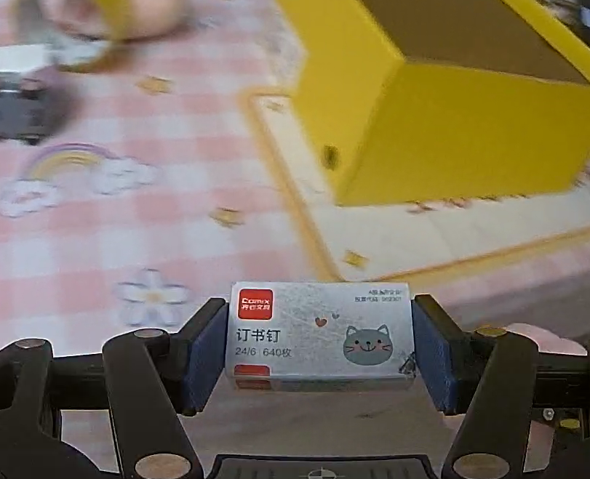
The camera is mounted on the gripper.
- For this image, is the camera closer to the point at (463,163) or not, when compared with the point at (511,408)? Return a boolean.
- False
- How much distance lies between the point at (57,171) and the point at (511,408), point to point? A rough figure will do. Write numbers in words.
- Thirty-one centimetres
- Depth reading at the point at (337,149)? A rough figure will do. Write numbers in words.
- Thirty-six centimetres
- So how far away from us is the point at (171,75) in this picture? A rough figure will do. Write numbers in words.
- Forty-two centimetres
